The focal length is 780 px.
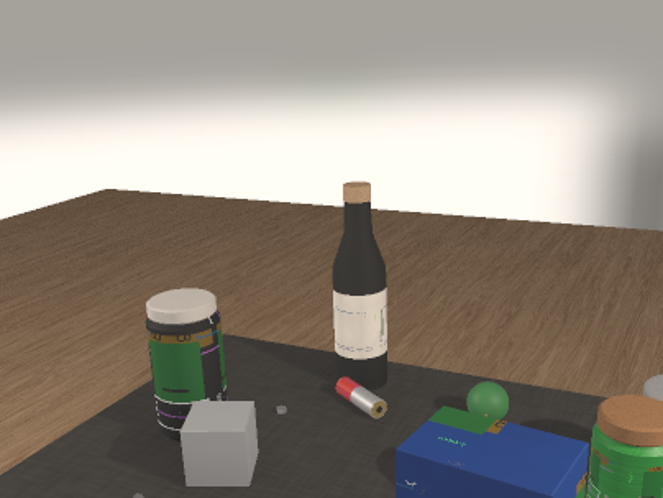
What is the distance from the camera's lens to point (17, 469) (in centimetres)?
74.6

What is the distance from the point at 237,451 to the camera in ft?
2.266

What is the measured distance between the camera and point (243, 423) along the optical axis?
0.698 metres

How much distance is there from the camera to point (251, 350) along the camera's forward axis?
1.003 meters

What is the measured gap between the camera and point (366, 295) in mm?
848

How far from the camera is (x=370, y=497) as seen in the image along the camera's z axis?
0.678 m

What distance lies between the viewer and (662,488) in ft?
1.802

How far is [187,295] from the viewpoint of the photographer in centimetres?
78.4

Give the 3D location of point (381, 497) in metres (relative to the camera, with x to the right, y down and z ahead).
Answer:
(0.044, 0.220, 0.678)

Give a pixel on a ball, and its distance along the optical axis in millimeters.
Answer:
(488, 400), 776 millimeters
